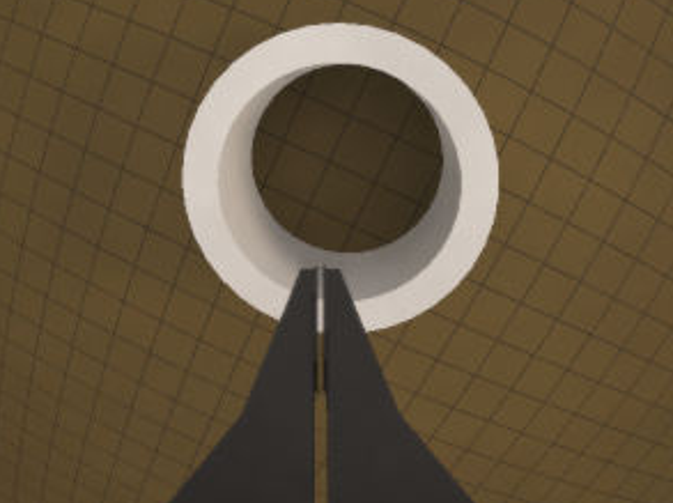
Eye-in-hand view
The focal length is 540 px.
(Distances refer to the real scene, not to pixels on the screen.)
**Question:** How far is the spot at pixel x=109, y=249 located from the spot at pixel x=619, y=219? Roughly is fine.
**Answer:** 224 millimetres

**Question:** Distance of the spot at pixel x=109, y=249 from the lens? Roughly is fine.
**Answer:** 231 millimetres

**Question:** Are the camera and the spot at pixel x=350, y=12 more than 250 millimetres apart?
**Answer:** no

